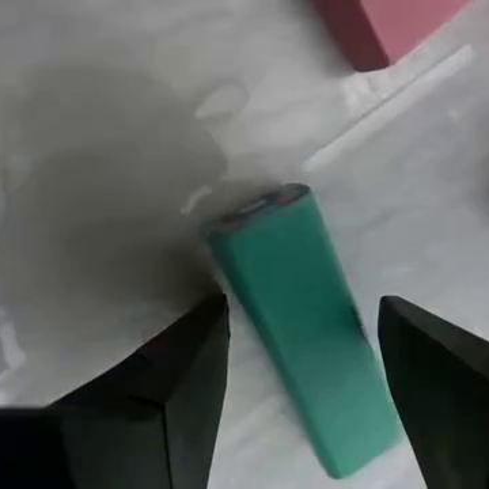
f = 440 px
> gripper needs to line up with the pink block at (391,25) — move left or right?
Right.
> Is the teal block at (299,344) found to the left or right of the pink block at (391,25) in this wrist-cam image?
Left.
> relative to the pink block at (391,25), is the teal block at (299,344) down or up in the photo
Down.
